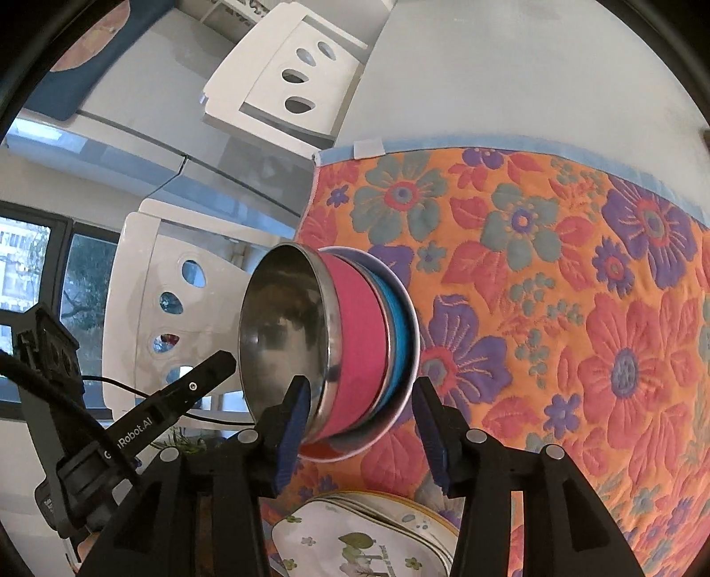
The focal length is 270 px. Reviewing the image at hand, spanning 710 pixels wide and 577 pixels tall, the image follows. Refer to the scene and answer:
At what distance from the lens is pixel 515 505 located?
149 millimetres

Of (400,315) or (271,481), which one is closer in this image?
(271,481)

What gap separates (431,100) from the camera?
0.784ft

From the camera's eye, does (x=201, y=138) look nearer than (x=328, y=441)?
No

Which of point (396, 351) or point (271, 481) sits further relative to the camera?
point (396, 351)

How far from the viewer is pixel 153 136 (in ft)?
1.51

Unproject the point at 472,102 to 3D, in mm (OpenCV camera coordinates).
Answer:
(125, -230, 213)

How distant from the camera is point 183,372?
38.7 centimetres

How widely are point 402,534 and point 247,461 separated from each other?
0.15 meters

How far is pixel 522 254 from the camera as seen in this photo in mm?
176

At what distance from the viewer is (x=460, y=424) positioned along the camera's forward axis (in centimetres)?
8.2

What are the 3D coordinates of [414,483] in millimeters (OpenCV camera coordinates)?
(47, 140, 193)

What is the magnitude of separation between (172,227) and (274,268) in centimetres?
31.1

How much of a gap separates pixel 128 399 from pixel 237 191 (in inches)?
27.69

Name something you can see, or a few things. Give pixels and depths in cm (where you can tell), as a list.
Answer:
- pale-rimmed plate (415,342)
- blue bowl (398,329): 14.7 cm
- floral mat (555,311): 16.0 cm

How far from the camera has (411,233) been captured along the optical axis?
224mm

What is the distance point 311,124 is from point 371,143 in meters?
0.15

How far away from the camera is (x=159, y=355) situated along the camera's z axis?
0.35 metres
